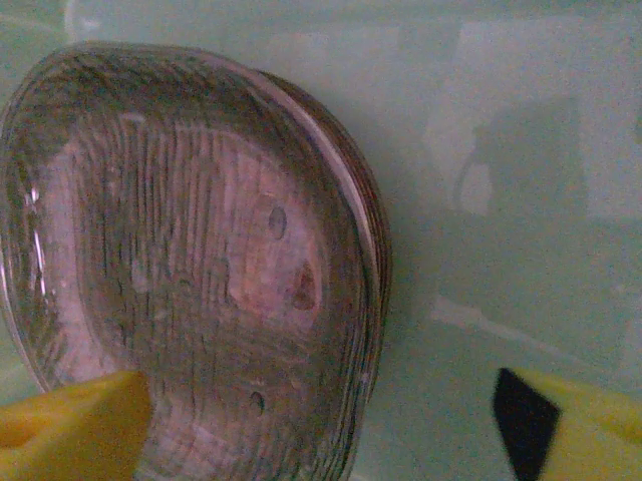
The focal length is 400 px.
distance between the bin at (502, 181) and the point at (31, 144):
6.2 inches
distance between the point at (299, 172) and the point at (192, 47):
3.1 inches
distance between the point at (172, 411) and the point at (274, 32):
5.6 inches
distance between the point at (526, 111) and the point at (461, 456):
4.4 inches
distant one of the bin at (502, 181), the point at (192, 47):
the point at (192, 47)
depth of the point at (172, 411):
5.9 inches
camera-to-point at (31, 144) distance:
5.5 inches
